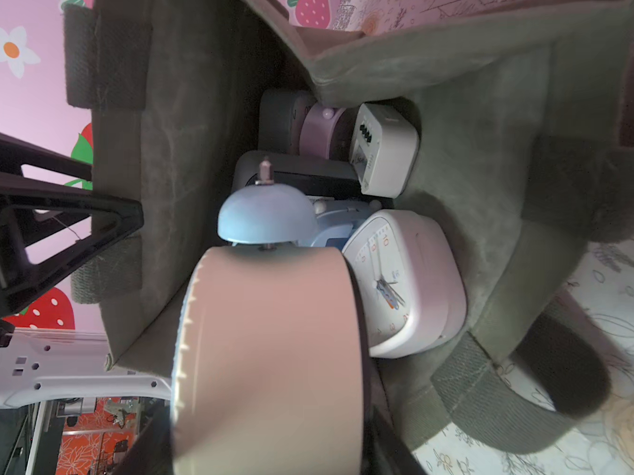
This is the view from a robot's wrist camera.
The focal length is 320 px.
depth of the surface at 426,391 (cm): 22
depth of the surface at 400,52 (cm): 14
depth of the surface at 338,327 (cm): 9
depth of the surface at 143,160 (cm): 18
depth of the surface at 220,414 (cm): 8
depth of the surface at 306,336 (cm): 9
